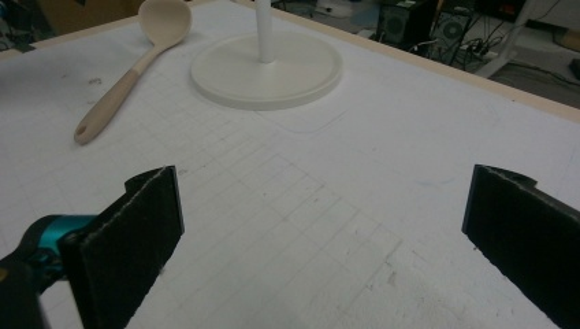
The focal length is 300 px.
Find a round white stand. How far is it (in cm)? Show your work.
Location: (246, 84)
Opposite edges: (192, 70), (341, 70)
Span in pixels = 341 − 192 = 149 px
True span ≈ 19.7 cm
Depth = focal length × true span / span in pixels = 300 × 19.7 / 149 = 39.7 cm
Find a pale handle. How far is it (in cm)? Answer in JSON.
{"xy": [99, 115], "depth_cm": 31.9}
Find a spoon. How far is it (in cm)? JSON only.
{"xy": [163, 15], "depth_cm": 48.5}
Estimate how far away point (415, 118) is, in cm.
33.2
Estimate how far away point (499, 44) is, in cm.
180.1
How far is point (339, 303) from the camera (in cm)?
19.1
